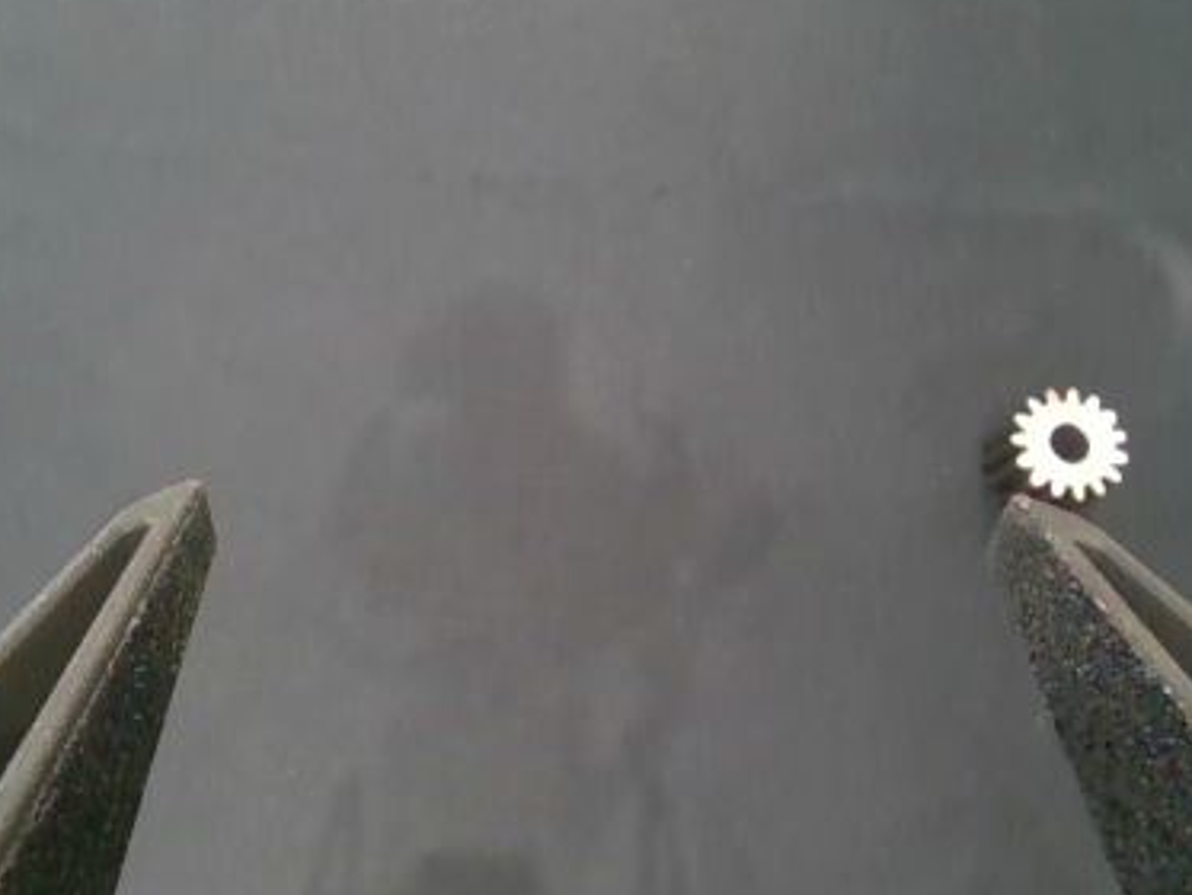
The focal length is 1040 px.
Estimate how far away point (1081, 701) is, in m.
0.106
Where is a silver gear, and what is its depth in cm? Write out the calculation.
Pixel: (1075, 477)
Edge pixels: (1014, 447), (1123, 447)
Size in pixels = 1123 − 1014 = 109 px
Actual size ≈ 4.1 cm
Distance from the camera = focal length × actual size / size in pixels = 1040 × 4.1 / 109 = 39.1 cm
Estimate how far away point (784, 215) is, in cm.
41.7
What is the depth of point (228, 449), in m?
0.386
